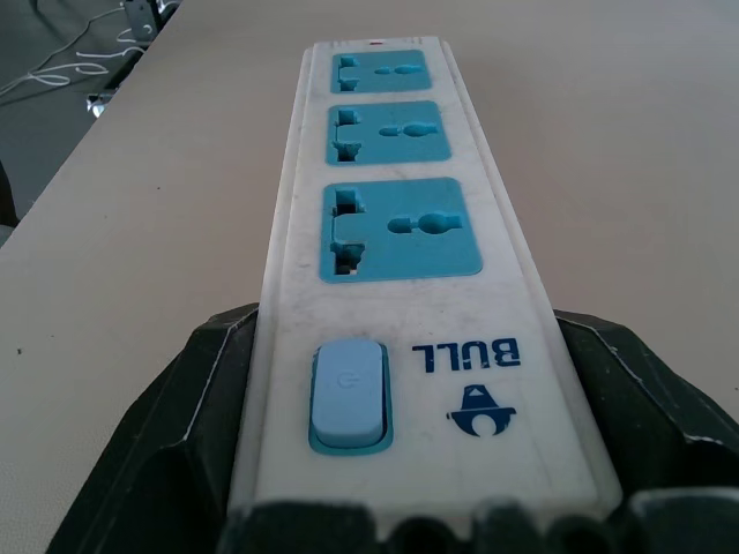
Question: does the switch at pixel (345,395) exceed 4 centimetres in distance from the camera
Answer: Yes

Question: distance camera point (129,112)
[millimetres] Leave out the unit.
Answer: 214

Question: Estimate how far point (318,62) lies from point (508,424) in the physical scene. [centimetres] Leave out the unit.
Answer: 14.5

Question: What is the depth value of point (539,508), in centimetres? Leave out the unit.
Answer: 6.3

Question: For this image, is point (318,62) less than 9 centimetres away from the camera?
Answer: No

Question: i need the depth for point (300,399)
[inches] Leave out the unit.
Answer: 2.9

